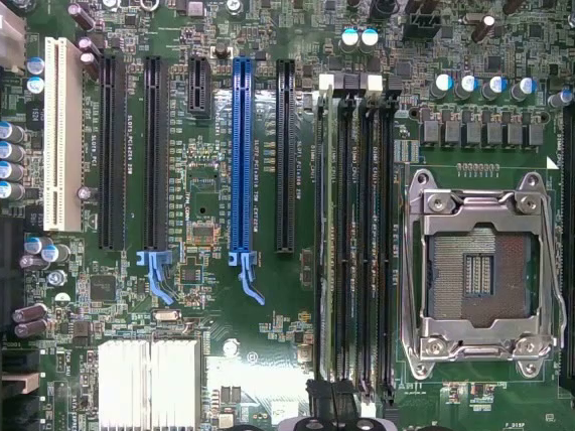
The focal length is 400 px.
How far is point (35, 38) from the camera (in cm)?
19.0
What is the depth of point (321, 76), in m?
0.18
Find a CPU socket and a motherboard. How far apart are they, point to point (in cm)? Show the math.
CPU socket: pixel (479, 286), depth ≈ 19.8 cm
Motherboard: pixel (263, 200), depth ≈ 19.6 cm
Difference across the image ≈ 11.6 cm
Depth difference = 19.8 - 19.6 = 0.2 cm
Total distance = sqrt(difference across the image^2 + depth difference^2) = sqrt(11.6^2 + 0.2^2) = 11.6 cm
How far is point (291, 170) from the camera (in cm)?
19.4
